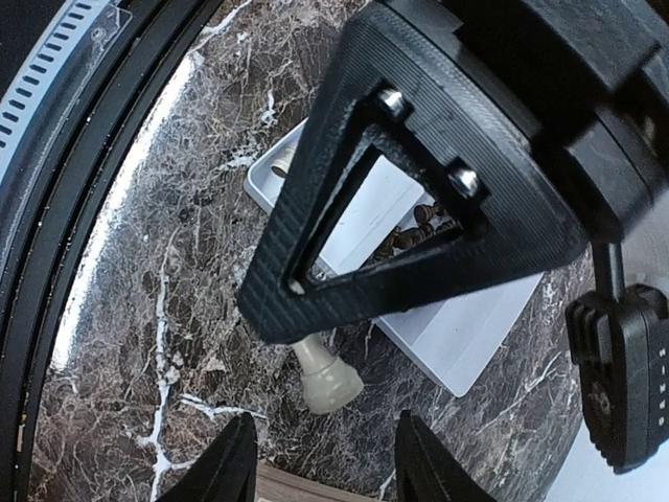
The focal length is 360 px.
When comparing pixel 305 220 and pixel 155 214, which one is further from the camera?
pixel 155 214

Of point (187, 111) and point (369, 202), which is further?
point (369, 202)

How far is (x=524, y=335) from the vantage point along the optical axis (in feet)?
1.206

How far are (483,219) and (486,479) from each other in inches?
18.10

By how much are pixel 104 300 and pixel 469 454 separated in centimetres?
40.4

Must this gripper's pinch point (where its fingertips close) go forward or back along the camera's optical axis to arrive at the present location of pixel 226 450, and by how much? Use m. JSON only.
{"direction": "back", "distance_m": 0.020}

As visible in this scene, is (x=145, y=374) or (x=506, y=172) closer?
(x=506, y=172)

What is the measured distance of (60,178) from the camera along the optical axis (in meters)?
0.211

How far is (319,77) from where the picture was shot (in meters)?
0.277

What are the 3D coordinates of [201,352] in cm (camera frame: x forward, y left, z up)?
(25.1, 9.3, -7.6)

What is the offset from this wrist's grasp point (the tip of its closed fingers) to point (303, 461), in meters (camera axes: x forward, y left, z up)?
(0.187, 0.019, -0.134)

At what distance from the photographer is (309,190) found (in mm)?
77

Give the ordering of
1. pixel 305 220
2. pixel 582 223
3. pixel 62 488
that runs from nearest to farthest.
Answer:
pixel 582 223
pixel 305 220
pixel 62 488

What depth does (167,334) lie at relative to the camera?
0.243m

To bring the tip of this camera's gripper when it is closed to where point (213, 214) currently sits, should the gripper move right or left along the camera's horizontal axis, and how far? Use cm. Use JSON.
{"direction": "left", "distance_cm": 8.1}

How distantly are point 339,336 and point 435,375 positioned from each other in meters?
0.089

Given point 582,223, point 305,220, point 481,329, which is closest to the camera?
point 582,223

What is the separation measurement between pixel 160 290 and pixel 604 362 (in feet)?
0.842

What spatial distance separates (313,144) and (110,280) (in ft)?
0.725

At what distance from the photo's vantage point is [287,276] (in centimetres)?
8.5

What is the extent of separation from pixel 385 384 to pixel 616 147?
0.295m

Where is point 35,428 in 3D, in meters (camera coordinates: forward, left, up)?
(0.202, 0.237, -0.144)

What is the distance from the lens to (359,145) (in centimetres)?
7.7

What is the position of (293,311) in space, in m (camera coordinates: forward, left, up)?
(0.084, 0.007, -0.014)

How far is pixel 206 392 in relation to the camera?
25.3 centimetres

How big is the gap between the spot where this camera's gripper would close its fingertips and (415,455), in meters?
0.028

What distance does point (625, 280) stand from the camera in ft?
0.229
